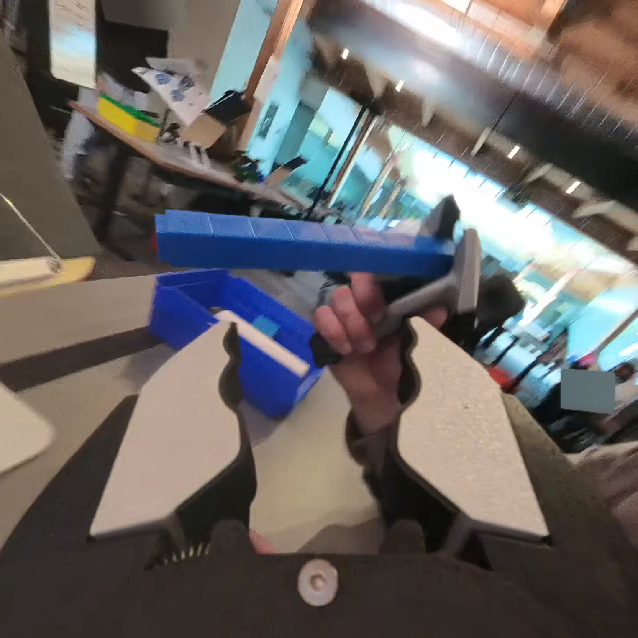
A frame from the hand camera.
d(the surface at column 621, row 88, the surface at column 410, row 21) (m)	2.06
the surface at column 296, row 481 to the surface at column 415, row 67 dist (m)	4.72
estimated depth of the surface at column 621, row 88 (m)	3.33
